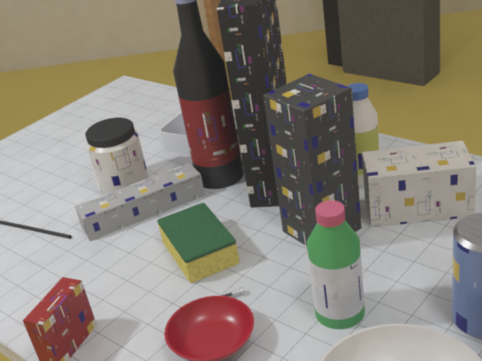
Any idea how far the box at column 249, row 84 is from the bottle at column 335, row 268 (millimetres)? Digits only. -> 292
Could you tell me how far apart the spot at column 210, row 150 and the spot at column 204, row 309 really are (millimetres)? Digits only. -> 291
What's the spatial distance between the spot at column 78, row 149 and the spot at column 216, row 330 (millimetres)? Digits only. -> 573
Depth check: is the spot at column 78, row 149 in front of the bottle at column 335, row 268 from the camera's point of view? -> No.
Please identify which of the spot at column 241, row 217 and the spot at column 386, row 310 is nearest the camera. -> spot at column 386, row 310
